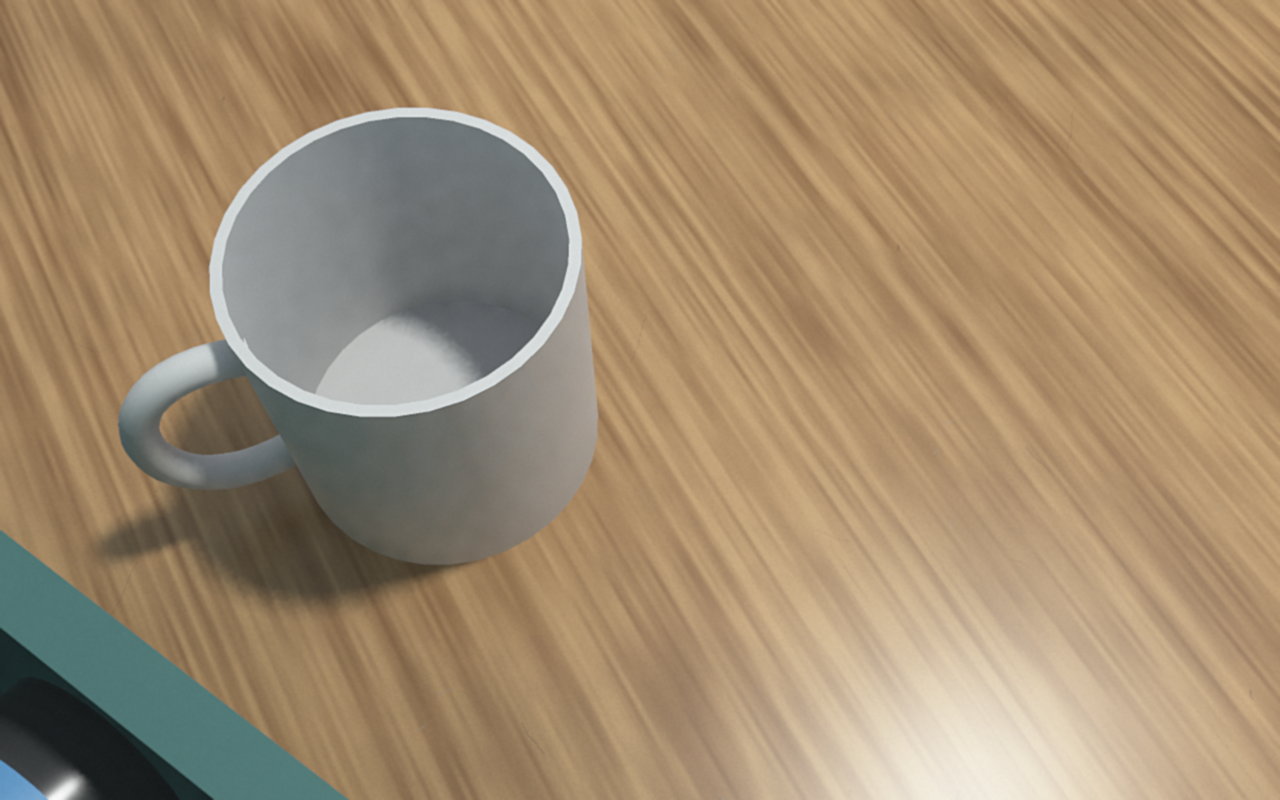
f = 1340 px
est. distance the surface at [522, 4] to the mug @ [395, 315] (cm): 14.1
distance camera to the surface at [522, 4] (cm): 49.2
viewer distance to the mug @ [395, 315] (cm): 42.5
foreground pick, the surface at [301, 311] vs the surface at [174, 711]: surface at [174, 711]
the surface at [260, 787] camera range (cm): 19.2
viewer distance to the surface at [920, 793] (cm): 35.6
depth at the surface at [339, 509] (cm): 37.2
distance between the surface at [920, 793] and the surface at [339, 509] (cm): 17.5
